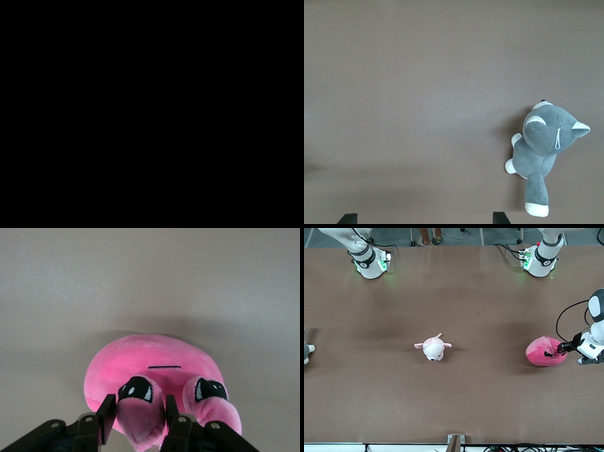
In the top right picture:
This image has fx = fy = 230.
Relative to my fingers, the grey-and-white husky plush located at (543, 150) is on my right.
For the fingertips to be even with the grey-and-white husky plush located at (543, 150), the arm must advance 34.8 centimetres.
